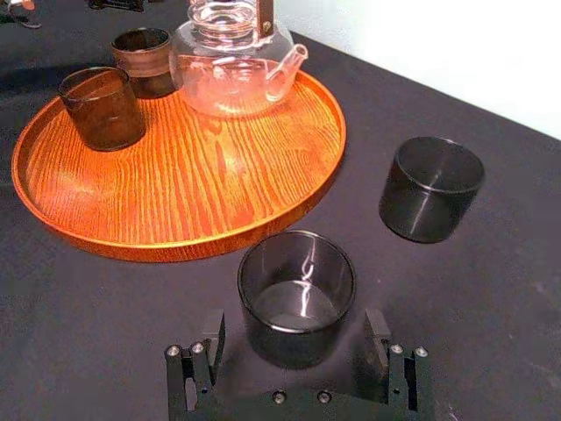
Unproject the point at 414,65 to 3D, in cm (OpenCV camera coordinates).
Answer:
(17.5, -20.1, 45.7)

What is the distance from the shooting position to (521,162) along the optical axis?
13.48 inches

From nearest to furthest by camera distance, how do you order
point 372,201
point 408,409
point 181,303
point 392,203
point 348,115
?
1. point 408,409
2. point 181,303
3. point 392,203
4. point 372,201
5. point 348,115

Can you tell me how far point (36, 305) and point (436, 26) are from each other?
49.2 centimetres

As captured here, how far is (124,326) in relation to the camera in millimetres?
231

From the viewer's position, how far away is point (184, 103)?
16.31 inches

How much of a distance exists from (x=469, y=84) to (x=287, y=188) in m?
0.28

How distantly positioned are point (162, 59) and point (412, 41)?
312 millimetres

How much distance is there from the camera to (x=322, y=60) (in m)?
0.50

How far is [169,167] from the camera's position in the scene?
1.102 feet

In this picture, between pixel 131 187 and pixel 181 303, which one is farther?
pixel 131 187

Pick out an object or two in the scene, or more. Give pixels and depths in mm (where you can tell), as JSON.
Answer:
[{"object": "back tumbler", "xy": [146, 61], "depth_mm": 388}, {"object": "teapot", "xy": [230, 66], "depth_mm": 344}, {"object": "glass", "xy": [297, 294]}, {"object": "tray", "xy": [176, 248], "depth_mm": 252}]

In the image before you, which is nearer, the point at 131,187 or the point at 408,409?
the point at 408,409

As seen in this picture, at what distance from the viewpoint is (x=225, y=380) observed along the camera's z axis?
0.21 metres

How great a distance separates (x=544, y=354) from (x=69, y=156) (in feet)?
1.42

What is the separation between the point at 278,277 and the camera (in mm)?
245

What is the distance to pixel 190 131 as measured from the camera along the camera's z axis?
377 millimetres

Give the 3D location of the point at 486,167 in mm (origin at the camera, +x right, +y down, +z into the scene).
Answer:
(202, -47, 338)
